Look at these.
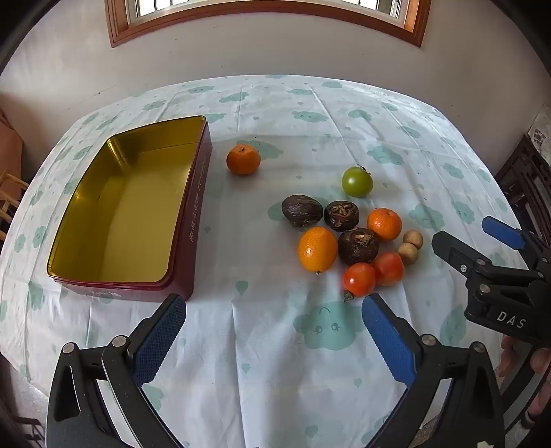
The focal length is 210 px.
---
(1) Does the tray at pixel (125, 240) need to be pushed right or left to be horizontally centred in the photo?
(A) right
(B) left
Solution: A
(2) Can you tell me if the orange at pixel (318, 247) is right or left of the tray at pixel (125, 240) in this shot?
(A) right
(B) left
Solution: A
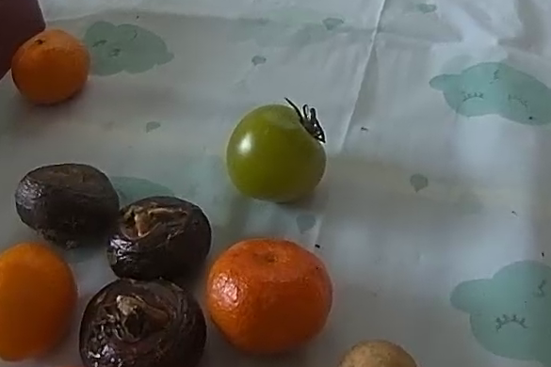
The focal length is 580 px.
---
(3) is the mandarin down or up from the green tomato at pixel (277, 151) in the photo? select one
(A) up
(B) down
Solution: B
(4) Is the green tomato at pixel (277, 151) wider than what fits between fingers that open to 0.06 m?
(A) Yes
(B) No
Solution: B
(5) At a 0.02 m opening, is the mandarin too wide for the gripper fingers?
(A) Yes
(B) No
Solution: A
